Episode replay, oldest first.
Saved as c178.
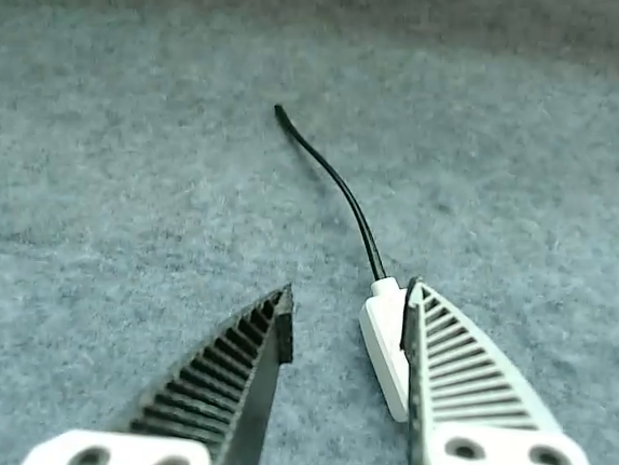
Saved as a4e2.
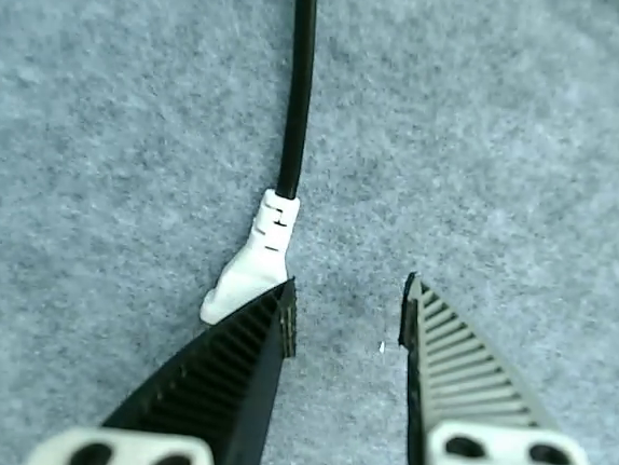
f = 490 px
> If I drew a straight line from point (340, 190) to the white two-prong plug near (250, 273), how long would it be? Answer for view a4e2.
~3.4 cm
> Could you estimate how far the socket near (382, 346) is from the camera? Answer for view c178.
~19.2 cm
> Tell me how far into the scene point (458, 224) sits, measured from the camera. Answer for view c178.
~24.8 cm
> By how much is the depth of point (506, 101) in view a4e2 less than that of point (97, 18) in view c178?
19.9 cm
